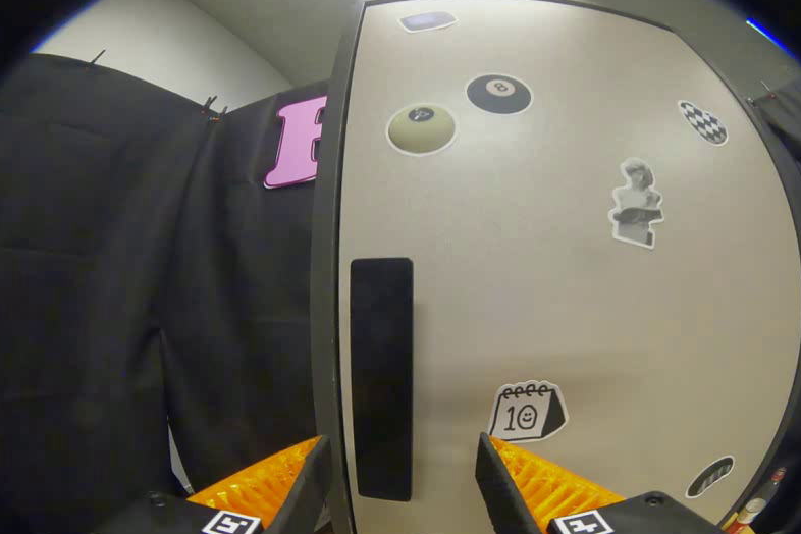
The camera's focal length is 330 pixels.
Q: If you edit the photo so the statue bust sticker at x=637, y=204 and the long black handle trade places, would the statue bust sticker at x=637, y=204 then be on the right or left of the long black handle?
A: left
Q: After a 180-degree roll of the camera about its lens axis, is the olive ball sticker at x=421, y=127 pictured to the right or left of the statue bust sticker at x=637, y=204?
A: right
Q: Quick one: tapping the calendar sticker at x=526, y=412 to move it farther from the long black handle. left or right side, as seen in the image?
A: left
